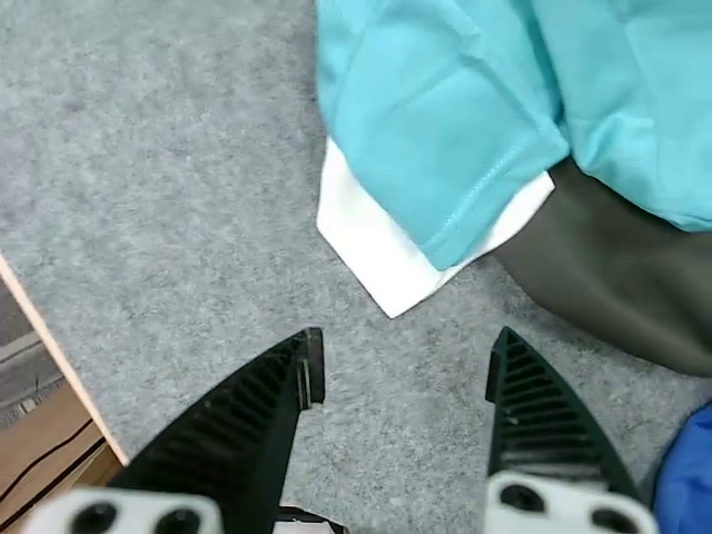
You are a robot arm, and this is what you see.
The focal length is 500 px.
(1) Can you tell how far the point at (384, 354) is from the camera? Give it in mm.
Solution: 265 mm.
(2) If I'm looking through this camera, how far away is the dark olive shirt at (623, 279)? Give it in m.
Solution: Its depth is about 0.251 m.
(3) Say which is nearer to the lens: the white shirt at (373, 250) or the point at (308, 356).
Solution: The point at (308, 356) is closest.
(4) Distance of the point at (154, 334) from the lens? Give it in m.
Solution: Looks like 0.265 m.
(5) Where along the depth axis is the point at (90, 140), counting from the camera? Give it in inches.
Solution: 9.8 in or so.
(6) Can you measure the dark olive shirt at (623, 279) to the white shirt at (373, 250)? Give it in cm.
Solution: Best guess: 12.4 cm.
